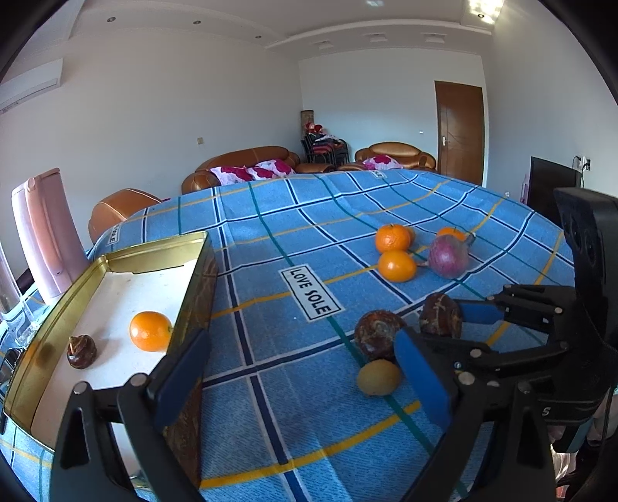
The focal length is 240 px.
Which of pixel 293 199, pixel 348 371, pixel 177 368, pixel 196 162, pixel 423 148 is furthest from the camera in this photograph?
pixel 423 148

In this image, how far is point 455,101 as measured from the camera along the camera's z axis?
265.8 centimetres

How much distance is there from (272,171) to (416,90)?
9.696ft

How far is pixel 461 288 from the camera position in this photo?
217mm

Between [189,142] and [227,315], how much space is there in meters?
2.912

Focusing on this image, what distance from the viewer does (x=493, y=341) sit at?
148 mm

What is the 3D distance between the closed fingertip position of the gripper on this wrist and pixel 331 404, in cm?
5.9

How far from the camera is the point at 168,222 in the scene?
403 millimetres

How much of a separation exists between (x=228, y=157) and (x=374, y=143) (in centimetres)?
260.9

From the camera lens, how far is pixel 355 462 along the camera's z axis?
0.095 m

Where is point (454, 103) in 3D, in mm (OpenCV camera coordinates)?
(2596, -2747, 2693)

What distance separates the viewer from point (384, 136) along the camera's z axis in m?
3.581

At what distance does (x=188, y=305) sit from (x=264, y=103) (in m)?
4.023

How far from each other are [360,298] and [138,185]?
2.645 meters

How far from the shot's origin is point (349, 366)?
0.520ft

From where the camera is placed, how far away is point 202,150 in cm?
254.4

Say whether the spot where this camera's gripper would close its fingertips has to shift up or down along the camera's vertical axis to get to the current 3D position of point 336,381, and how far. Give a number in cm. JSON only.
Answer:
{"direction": "down", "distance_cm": 4.7}

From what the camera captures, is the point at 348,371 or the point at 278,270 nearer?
the point at 348,371

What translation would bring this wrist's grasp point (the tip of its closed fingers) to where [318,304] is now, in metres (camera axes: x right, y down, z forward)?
(0.016, 0.004, 0.092)

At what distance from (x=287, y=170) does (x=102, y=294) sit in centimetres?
306.3

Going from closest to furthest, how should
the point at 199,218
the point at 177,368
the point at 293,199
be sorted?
1. the point at 177,368
2. the point at 199,218
3. the point at 293,199

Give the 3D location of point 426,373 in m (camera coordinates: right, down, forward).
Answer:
(0.047, 0.042, 0.073)

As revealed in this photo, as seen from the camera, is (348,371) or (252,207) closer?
(348,371)

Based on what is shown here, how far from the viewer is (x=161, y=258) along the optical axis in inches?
11.39

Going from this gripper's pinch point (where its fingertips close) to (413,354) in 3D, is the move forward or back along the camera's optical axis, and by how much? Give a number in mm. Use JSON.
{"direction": "back", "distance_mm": 44}

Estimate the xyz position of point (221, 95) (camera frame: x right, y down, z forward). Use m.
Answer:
(-1.095, -2.290, 2.473)
